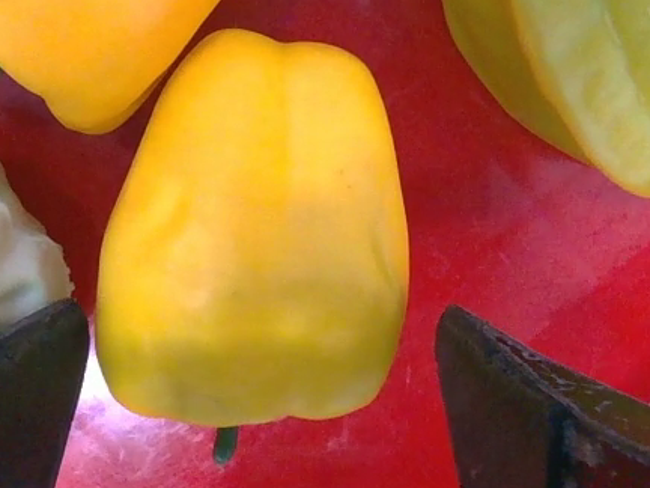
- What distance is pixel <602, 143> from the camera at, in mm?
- 152 mm.
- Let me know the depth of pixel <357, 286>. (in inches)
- 5.2 in.
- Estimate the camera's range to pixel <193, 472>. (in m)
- 0.214 m.
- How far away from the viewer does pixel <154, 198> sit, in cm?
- 12.5 cm.
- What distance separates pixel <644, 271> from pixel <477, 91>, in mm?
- 81 mm.
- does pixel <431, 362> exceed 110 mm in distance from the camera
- Yes.
